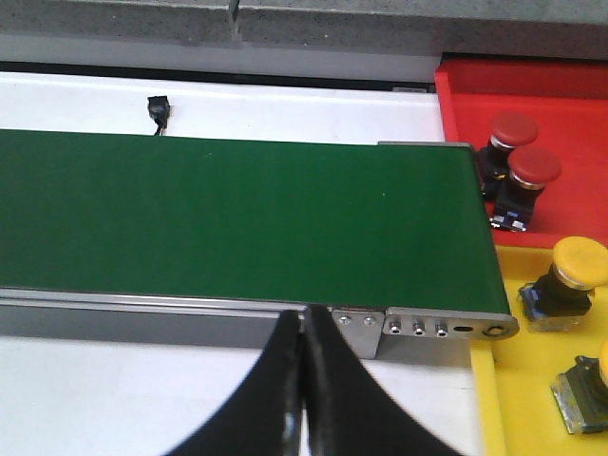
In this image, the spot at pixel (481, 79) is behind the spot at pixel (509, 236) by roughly 146 mm.
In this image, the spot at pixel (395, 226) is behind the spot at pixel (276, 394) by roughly 254 mm.
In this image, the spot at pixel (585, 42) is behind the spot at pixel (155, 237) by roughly 140 mm.
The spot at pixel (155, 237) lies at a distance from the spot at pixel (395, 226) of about 168 mm.
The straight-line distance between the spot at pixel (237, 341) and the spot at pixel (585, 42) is 436 mm.
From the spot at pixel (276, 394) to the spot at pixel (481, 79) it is 514 mm.
